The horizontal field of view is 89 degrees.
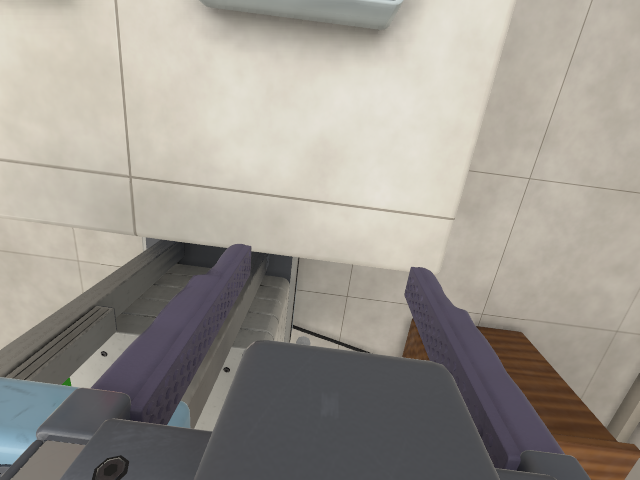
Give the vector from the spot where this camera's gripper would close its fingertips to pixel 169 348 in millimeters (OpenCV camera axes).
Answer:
(-46, 14, -78)

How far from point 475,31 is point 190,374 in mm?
492

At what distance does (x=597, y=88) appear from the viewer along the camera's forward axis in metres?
1.108

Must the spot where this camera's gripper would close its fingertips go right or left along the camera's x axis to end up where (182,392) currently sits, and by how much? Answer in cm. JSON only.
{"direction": "left", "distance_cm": 4.5}

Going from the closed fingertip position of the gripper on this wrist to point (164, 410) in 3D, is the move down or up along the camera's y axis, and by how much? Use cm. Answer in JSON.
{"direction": "down", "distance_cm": 2.7}

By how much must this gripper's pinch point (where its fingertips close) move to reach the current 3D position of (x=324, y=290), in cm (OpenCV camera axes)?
(1.5, 20.7, 126.0)

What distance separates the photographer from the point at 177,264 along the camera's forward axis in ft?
3.795

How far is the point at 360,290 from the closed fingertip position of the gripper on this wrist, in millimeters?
1280

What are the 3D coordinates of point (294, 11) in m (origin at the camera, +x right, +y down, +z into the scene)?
(-0.030, -0.266, 0.378)

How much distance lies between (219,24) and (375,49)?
20.3cm

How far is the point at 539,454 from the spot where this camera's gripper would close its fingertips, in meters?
0.111

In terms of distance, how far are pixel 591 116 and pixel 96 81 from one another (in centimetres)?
145.5

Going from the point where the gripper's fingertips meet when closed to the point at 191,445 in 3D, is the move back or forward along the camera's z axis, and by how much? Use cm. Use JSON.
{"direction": "back", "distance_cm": 11.3}

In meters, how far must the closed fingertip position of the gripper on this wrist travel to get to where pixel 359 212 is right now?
0.337

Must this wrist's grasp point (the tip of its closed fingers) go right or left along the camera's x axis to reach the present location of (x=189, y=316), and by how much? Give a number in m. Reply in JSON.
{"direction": "left", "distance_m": 0.046}

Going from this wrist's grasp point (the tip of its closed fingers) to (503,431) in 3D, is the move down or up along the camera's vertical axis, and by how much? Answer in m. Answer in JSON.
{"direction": "down", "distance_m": 0.030}

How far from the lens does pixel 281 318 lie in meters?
1.011

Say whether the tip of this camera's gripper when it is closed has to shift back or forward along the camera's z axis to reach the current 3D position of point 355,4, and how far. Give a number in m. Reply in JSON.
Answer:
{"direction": "forward", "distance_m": 0.162}

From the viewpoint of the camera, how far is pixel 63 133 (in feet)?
1.554

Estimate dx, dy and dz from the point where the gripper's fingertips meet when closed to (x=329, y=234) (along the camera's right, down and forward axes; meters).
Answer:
(0.010, -0.024, 0.342)
